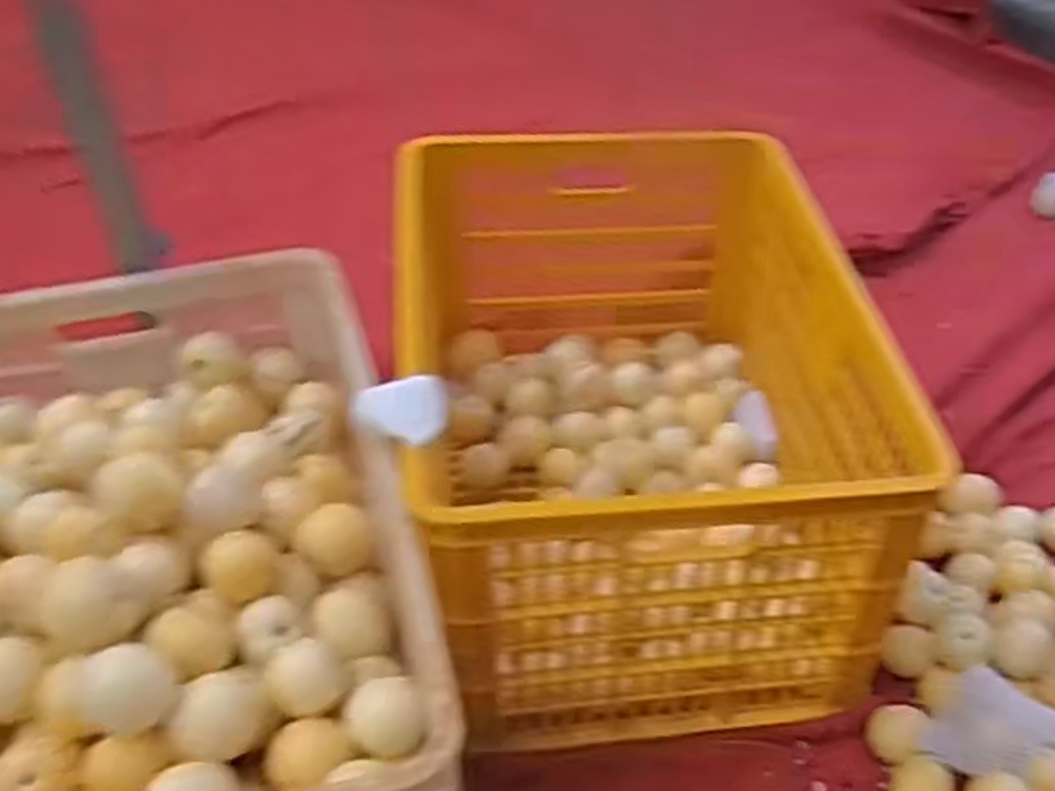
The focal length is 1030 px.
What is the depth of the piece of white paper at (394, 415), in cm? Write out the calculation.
Endpoints: (352, 408), (448, 408)
Physical size ≈ 7.3 cm
Size in the image = 448 − 352 = 96 px
Depth = focal length × physical size ÷ size in the image = 1030 × 7.3 ÷ 96 = 78.3 cm
